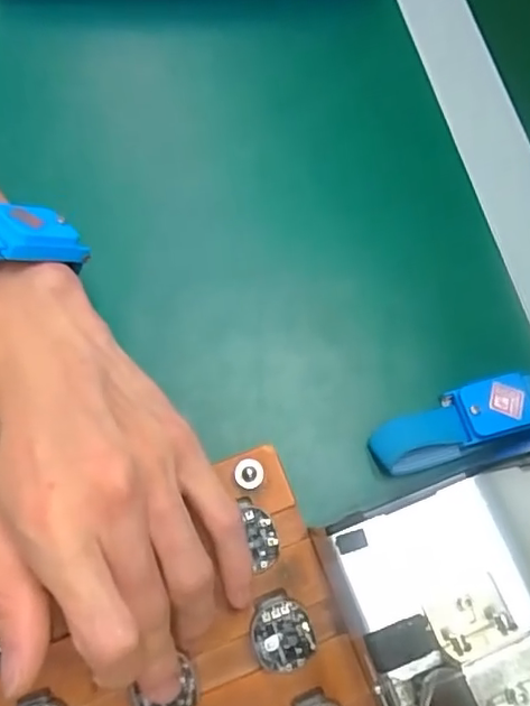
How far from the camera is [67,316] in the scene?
24.6 centimetres

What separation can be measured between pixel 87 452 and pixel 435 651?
0.13 m

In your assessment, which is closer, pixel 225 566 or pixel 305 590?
pixel 225 566

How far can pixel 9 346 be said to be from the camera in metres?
0.23

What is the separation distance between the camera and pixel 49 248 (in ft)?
0.81

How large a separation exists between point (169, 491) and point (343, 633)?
0.327 feet

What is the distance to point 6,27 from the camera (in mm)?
362

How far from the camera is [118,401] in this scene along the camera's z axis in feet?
0.75

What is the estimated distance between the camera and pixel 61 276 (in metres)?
0.25

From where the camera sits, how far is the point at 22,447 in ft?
0.70

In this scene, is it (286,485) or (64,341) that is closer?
(64,341)

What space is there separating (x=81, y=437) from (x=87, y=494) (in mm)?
20

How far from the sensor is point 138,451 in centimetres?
21.6

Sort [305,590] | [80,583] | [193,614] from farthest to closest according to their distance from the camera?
[305,590] > [193,614] > [80,583]

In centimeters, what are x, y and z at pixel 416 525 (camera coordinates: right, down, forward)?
(4.9, 5.6, 20.4)

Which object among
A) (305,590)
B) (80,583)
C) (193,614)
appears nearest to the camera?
(80,583)

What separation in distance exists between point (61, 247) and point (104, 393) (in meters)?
0.07

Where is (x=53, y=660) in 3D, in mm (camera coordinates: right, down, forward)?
(-84, 122, 247)

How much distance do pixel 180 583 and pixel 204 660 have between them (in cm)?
5.8

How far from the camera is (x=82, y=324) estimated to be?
24.7 centimetres

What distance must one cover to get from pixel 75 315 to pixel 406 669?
0.17 m

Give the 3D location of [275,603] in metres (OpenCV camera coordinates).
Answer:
(0.004, 0.102, 0.254)
